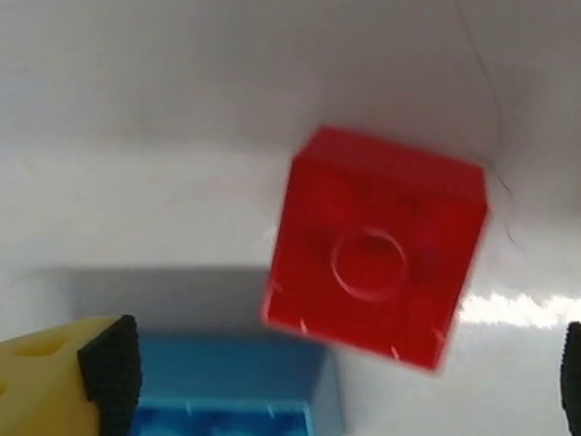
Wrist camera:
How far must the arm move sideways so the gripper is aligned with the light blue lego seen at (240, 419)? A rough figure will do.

To line the gripper up with the light blue lego seen at (240, 419), it needs to move 21 millimetres left.

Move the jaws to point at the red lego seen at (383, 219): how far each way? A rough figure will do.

In the plane at right angles to the fingers, the tool must move to align with the red lego seen at (383, 219) by 5 millimetres right and 16 millimetres up.

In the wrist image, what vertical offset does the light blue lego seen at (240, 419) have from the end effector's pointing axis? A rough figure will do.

In gripper coordinates, the vertical delta from the gripper's pointing axis to the light blue lego seen at (240, 419) is 31 millimetres down.

